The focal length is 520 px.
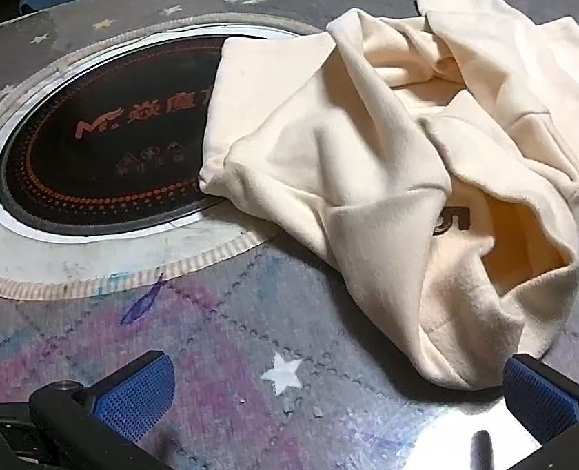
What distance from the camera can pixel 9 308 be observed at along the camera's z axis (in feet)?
0.74

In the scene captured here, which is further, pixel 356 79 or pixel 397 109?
pixel 356 79

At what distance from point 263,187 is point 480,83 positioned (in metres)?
0.12

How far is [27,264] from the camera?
24.6 centimetres

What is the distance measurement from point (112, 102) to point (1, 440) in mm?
329

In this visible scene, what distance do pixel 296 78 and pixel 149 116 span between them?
0.10m

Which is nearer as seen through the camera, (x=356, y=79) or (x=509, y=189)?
(x=509, y=189)

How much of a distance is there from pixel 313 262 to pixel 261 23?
0.28 m

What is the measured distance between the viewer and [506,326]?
0.500ft

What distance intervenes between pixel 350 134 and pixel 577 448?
0.17 meters

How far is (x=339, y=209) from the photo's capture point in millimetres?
197

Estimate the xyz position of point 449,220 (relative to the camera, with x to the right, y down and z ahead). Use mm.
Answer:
(62, -5, 191)

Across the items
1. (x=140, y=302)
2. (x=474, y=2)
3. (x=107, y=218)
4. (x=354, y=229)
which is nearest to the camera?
(x=354, y=229)

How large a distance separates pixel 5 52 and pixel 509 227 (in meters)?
0.54

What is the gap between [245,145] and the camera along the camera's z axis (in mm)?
249

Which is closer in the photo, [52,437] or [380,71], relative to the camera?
[52,437]

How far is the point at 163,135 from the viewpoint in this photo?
31.6cm

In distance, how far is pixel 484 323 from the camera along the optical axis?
0.514ft

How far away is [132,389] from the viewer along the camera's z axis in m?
0.12

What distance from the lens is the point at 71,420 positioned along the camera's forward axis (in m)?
0.08

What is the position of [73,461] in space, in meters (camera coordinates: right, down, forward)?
(-0.038, 0.039, 0.077)

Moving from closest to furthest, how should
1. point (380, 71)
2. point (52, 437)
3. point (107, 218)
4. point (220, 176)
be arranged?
point (52, 437), point (220, 176), point (107, 218), point (380, 71)

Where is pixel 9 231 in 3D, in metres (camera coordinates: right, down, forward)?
(-0.165, -0.002, 0.270)
